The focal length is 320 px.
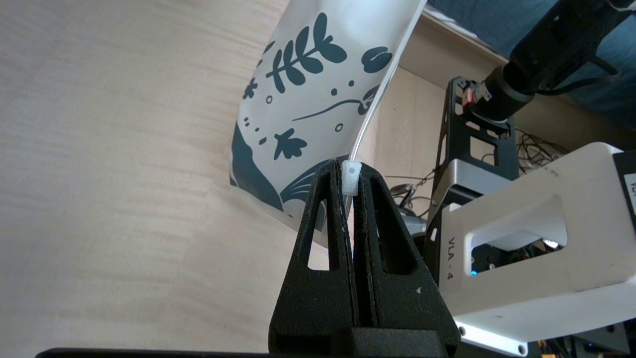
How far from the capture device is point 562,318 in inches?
13.25

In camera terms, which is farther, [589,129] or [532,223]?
[589,129]

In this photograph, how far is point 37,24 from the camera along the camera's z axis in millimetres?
225

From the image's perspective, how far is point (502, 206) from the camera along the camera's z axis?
0.399 m

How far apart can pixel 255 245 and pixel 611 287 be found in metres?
0.285

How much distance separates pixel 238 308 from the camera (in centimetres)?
19.0

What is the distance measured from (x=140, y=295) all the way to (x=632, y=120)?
6.271 feet

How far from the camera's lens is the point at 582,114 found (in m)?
1.514

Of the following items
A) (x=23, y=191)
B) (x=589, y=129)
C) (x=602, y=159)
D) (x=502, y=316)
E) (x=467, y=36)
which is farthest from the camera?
(x=589, y=129)

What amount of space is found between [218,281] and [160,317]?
35mm

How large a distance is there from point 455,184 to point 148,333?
1.572ft

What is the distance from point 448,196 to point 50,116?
506 millimetres

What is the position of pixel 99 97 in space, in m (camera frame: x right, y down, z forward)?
(-0.150, -0.059, 0.218)

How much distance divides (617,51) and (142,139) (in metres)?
1.612

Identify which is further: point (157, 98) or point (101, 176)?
point (157, 98)

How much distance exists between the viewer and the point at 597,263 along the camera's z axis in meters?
0.267

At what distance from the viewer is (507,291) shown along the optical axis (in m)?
0.345

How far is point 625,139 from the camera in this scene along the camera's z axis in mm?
1571

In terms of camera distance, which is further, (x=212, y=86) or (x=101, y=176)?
(x=212, y=86)

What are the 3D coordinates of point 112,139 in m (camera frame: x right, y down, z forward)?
(-0.134, -0.029, 0.209)

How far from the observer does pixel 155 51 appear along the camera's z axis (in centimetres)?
25.1

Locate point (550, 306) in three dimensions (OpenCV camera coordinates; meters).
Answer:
(0.231, 0.122, 0.316)

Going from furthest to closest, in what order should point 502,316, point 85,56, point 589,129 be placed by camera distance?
point 589,129
point 502,316
point 85,56
